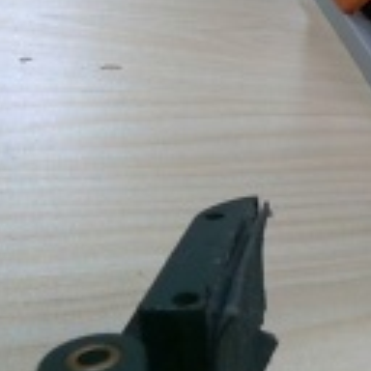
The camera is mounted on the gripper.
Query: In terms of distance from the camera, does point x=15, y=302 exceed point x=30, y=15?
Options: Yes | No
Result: No
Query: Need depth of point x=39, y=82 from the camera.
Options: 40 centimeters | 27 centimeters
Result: 27 centimeters
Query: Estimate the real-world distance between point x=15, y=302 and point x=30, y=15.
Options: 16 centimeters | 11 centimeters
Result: 16 centimeters
